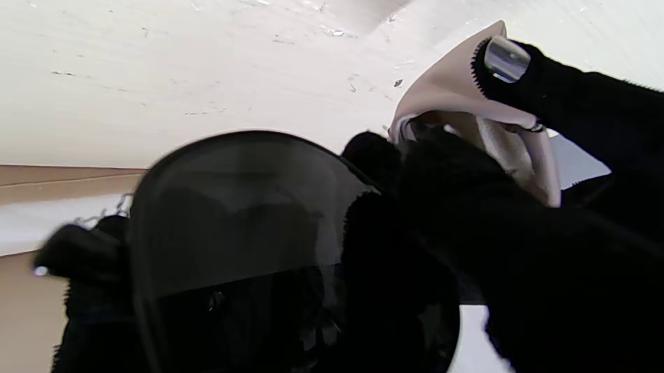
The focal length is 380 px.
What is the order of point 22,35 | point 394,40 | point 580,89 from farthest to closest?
point 394,40
point 22,35
point 580,89

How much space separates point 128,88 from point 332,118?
229mm

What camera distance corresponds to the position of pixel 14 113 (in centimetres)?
30.4

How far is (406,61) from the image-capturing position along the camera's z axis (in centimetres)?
38.1

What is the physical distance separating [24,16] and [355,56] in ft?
0.806

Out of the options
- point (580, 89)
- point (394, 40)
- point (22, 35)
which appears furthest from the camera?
point (394, 40)

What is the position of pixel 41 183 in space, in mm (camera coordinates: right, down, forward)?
(-320, -3, 400)

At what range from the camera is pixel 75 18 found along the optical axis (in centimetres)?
23.1

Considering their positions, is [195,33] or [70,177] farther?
[70,177]

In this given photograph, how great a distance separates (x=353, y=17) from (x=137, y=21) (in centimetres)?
15.6

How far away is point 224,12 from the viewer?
0.853 feet

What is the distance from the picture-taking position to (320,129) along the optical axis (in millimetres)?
487

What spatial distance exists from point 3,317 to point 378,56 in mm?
430

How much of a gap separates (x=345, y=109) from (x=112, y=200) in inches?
11.72

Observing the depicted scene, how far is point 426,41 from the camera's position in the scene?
355 mm

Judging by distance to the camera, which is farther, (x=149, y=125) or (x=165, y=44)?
(x=149, y=125)

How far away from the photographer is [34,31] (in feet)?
0.760

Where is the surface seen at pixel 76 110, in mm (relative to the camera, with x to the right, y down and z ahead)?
(-225, -67, 322)

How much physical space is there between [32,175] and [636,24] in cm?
67.0

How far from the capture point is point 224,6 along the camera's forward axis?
25.4cm

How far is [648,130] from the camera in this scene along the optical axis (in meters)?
0.119

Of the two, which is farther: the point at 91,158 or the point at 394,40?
the point at 91,158

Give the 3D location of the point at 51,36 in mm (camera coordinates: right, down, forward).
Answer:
(-184, -99, 239)
